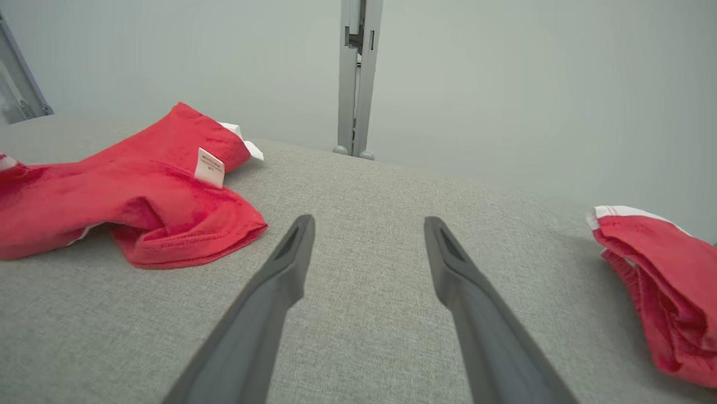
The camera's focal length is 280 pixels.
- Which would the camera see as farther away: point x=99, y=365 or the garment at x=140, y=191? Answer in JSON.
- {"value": "garment at x=140, y=191"}
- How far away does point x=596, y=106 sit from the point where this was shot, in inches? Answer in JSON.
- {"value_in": 21.4}
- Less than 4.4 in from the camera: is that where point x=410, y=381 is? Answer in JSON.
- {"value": false}
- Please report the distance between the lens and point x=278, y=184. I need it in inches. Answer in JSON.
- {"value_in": 12.2}
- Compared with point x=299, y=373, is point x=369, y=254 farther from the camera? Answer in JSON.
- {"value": true}
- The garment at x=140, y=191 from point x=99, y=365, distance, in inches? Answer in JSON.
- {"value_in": 4.5}
